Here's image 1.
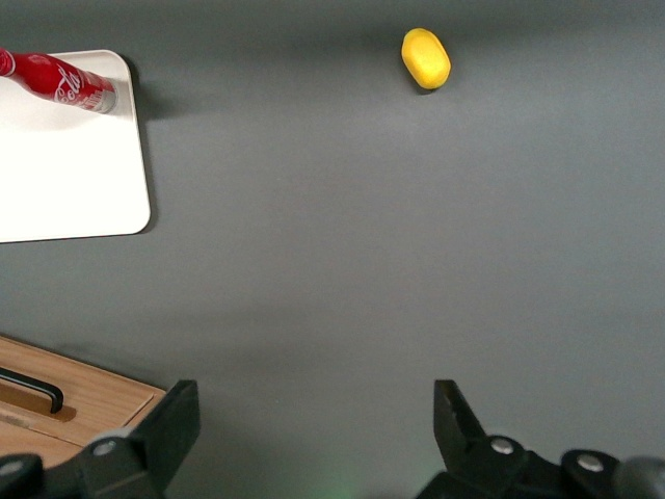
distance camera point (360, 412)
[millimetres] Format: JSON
{"result_mm": 672}
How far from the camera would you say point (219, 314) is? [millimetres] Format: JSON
{"result_mm": 647}
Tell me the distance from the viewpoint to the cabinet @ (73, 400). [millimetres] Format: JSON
{"result_mm": 580}
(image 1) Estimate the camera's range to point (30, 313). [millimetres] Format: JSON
{"result_mm": 651}
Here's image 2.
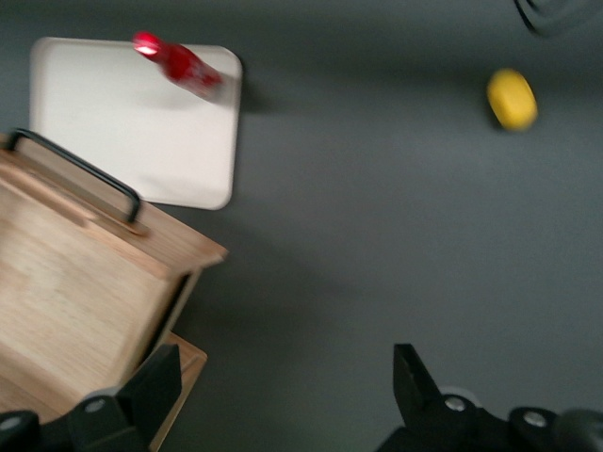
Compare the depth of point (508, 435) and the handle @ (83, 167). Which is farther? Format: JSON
{"result": "handle @ (83, 167)"}
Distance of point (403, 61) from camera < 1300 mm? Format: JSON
{"result": true}
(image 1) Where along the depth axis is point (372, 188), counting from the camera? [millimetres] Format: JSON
{"result_mm": 608}
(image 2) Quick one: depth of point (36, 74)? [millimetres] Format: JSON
{"result_mm": 645}
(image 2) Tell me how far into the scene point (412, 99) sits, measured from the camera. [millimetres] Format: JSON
{"result_mm": 574}
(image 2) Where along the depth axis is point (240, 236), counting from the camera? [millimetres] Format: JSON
{"result_mm": 635}
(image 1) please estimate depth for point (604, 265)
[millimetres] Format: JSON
{"result_mm": 624}
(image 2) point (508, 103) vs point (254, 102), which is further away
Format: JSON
{"result": "point (254, 102)"}
